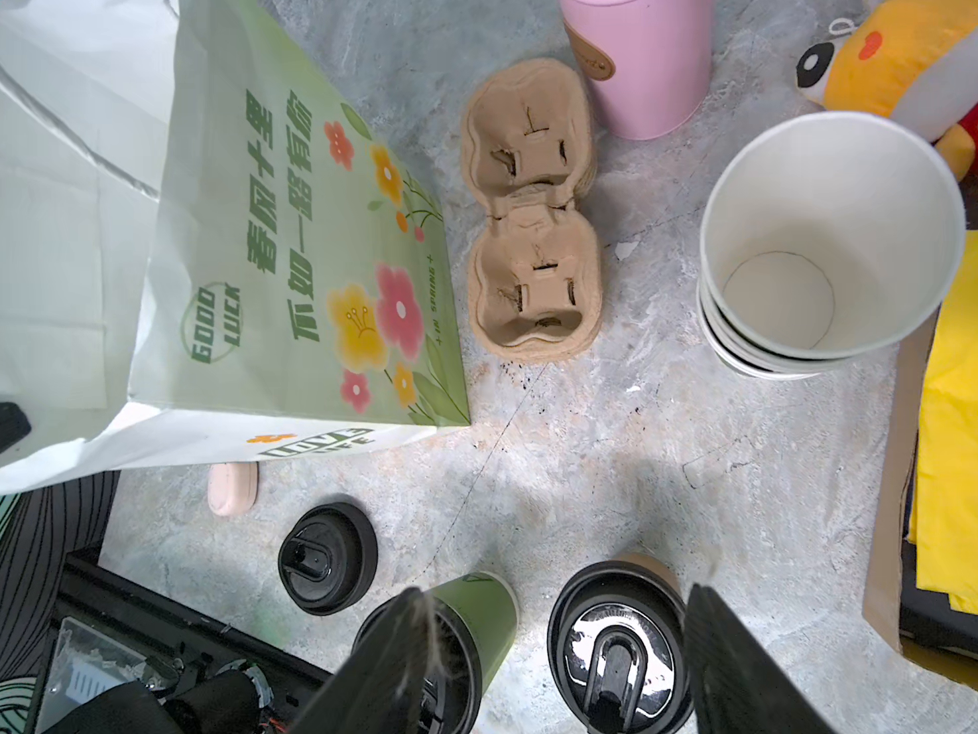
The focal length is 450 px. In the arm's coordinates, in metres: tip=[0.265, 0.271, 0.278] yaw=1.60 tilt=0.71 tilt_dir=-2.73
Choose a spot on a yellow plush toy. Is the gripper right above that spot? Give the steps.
Yellow plush toy: pixel (945, 62)
Where the gripper would land: (656, 488)
Gap right in the image ≈ 0.185 m
Gap up in the image ≈ 0.240 m
Image right, in the arm's axes = (cos(yaw), sin(yaw)) = (cos(1.60), sin(1.60)) = (-0.029, 1.000)
Image up, in the arm's axes = (-sin(yaw), cos(yaw)) = (-1.000, -0.029)
Move = gap right * image right + gap up * image up = 0.185 * (-0.029, 1.000) + 0.240 * (-1.000, -0.029) = (-0.245, 0.178) m
Target = tip + move = (0.265, 0.271) + (-0.245, 0.178) = (0.020, 0.449) m
Distance to move = sqrt((-0.245)^2 + 0.178^2) = 0.303 m
Lined up (within 0.02 m)? 0.303 >= 0.02, so no
